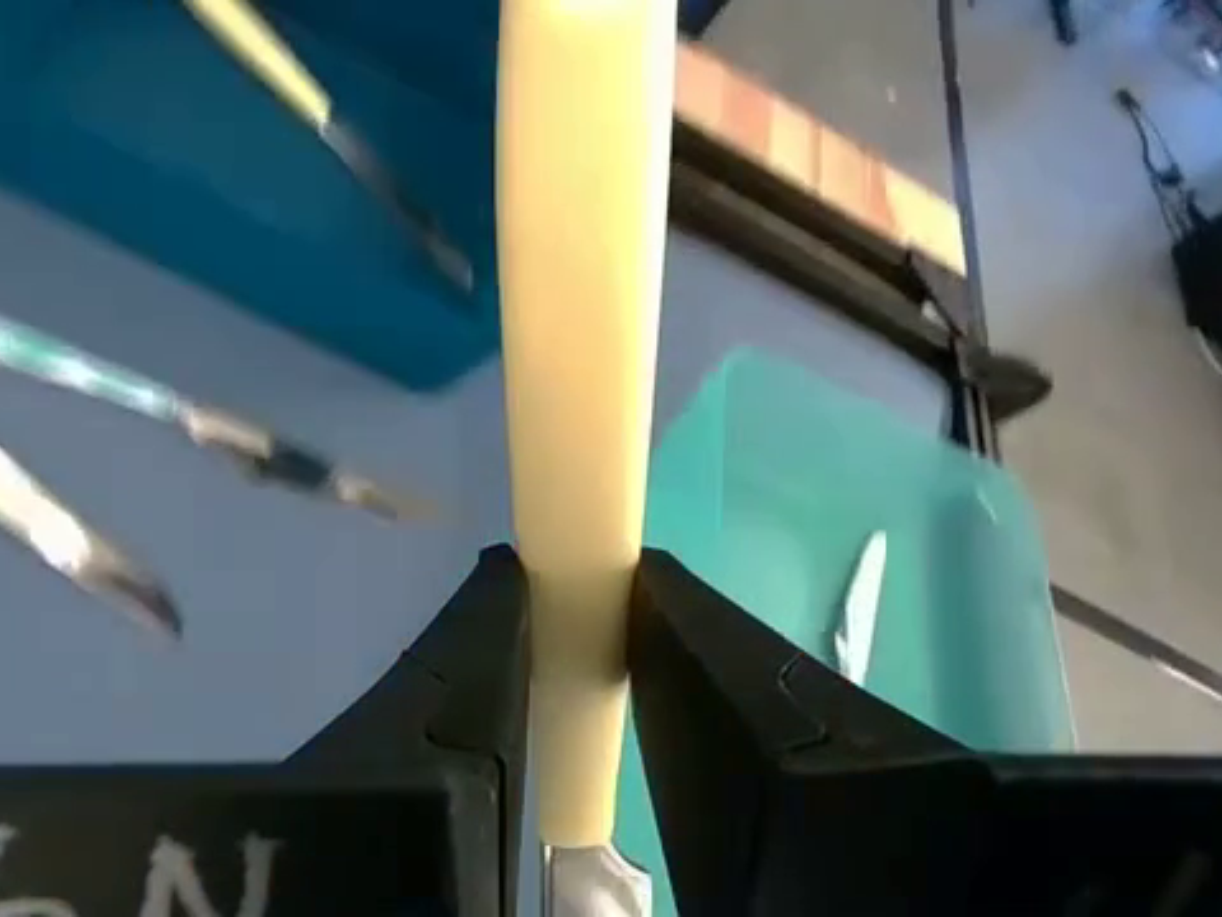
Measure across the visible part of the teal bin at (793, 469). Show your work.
Actual size ≈ 20.5 cm
Edges: (666, 430), (1058, 648)
Apparent size = sqrt((1058 - 666)^2 + (648 - 430)^2) = 449 px
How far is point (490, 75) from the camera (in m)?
0.419
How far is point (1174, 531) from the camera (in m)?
2.132
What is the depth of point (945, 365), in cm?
52.5
